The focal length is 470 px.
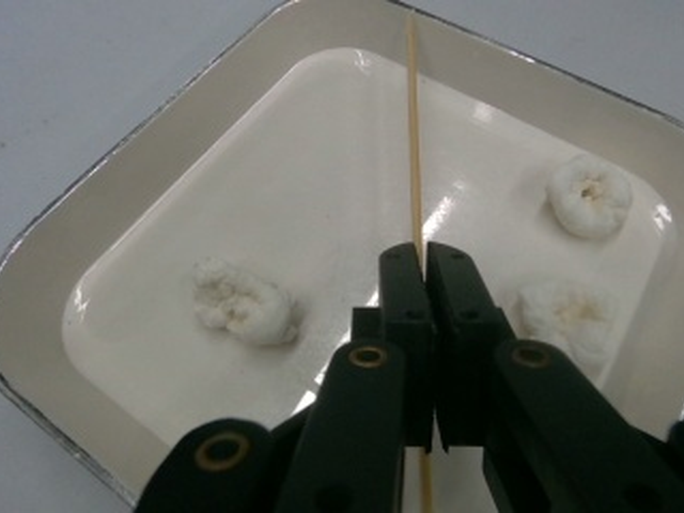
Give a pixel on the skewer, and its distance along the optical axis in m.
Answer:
(413, 129), 0.144 m

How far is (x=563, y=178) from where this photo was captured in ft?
0.41

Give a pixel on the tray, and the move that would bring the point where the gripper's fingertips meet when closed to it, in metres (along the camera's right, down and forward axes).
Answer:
(48, 257), offset (-0.092, -0.007, 0.010)

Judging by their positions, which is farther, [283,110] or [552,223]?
[283,110]

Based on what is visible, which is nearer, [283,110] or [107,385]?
[107,385]

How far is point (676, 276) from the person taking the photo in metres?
0.12

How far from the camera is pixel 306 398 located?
4.48 inches

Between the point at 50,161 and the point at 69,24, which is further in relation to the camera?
the point at 69,24

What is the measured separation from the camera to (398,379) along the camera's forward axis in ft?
0.21

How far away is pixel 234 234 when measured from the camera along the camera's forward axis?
0.443 ft

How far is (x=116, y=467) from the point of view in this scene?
95mm

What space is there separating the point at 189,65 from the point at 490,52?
0.341 ft

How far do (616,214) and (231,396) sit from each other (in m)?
0.11

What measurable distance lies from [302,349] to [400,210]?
0.160 ft

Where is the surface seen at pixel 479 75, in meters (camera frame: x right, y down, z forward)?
(0.044, -0.058, 0.146)

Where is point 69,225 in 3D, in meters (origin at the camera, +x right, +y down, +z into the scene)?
(-0.071, -0.008, 0.125)

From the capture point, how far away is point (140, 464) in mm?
100

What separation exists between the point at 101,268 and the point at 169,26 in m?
0.10

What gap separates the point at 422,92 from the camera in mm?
154
